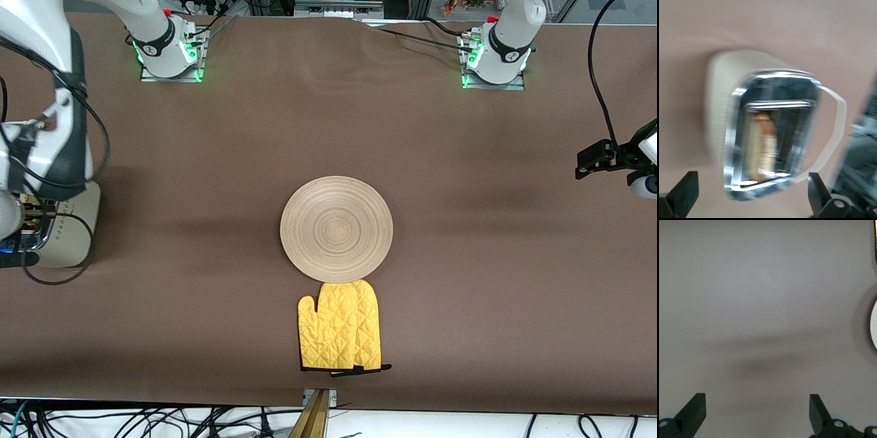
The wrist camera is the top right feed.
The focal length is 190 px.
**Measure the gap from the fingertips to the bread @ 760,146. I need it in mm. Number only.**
124

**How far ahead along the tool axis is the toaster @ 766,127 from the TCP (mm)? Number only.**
116

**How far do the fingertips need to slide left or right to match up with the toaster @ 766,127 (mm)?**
10 right

